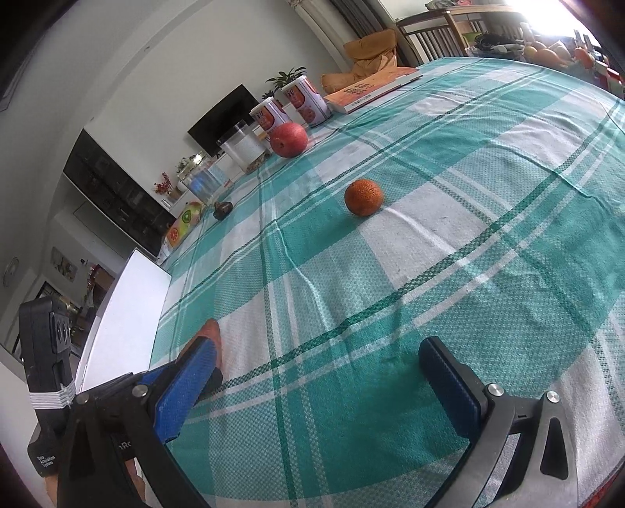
The small orange seen at column 363, row 197 — depth, in centimetres? Format: JSON
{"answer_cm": 18.2}
The point at column 422, row 140 is how far from the camera, in centimetres? Format: JSON
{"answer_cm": 21.6}
Does the point at column 301, row 170 appear deeper in the image than the point at column 404, row 282? Format: JSON
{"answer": true}
Estimate the distance from the camera to the point at column 486, row 242. [centimetres] Format: JSON
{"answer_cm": 11.9}
Work out how far the point at column 115, row 247 is from the camera's viewpoint. [centimetres] Format: JSON
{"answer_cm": 329.5}
